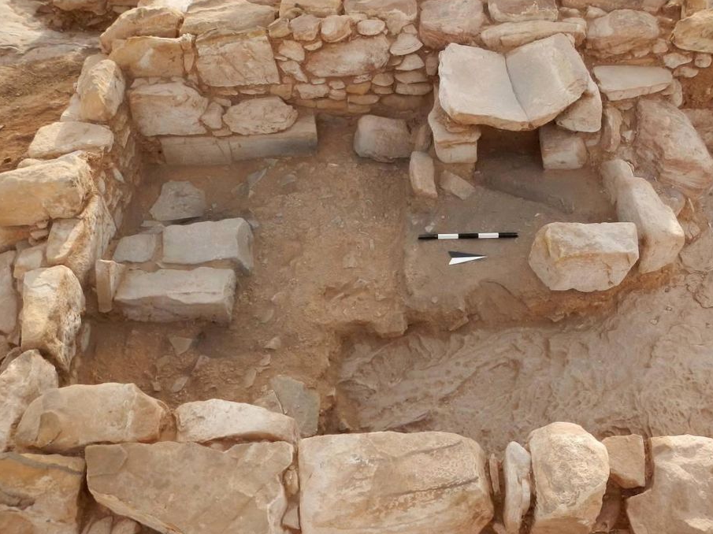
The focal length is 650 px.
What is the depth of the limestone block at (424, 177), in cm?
438.7
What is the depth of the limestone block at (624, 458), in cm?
284.0
